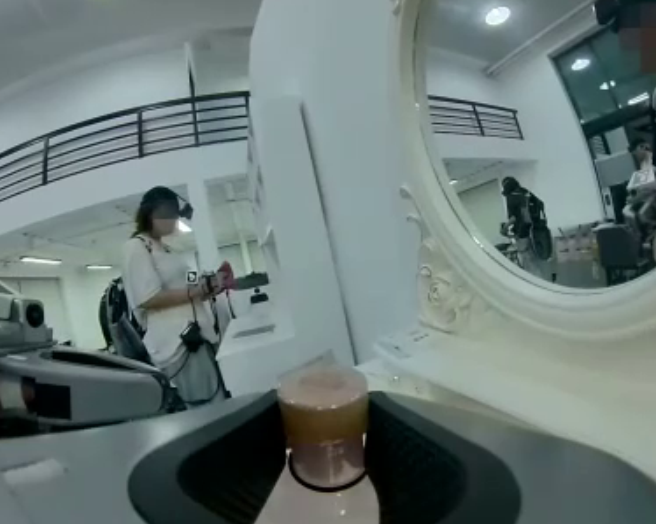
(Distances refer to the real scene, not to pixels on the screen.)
range the spot at (337, 20) to the spot at (530, 239): 32.9 inches.
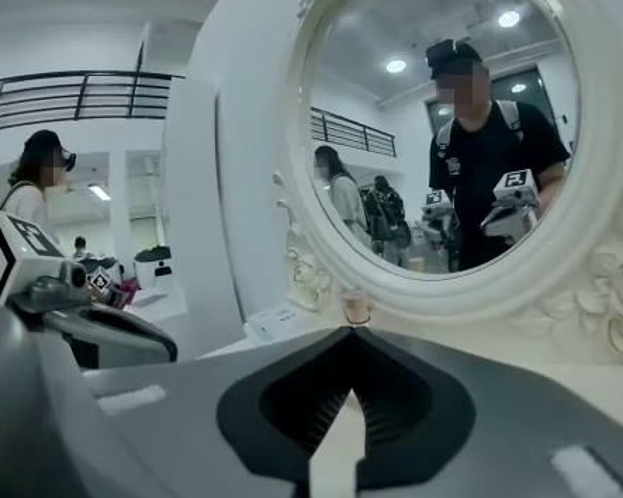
range the spot at (248, 89) to the spot at (494, 350): 36.9 inches.
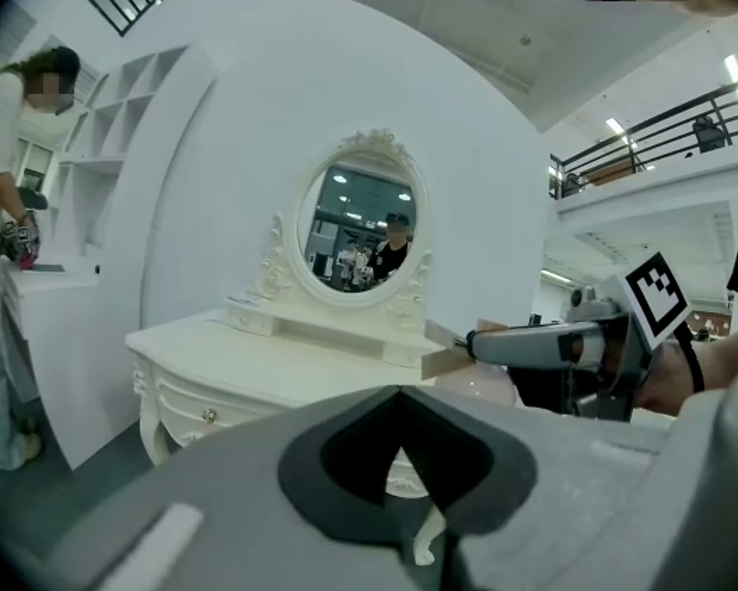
range the spot at (310, 142) to the spot at (584, 200): 130.2 inches.
